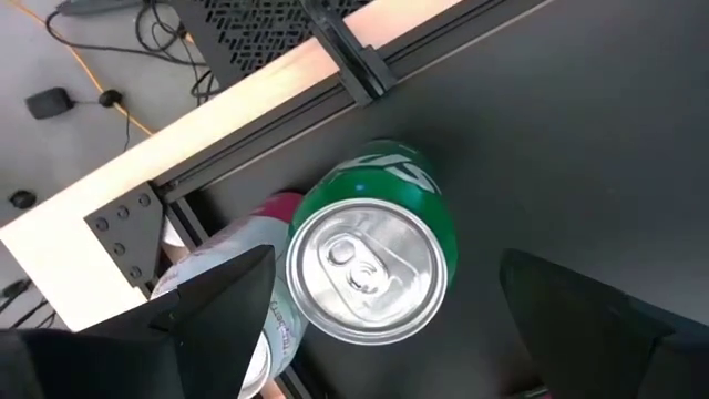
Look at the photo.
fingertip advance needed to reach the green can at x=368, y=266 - 8 millimeters
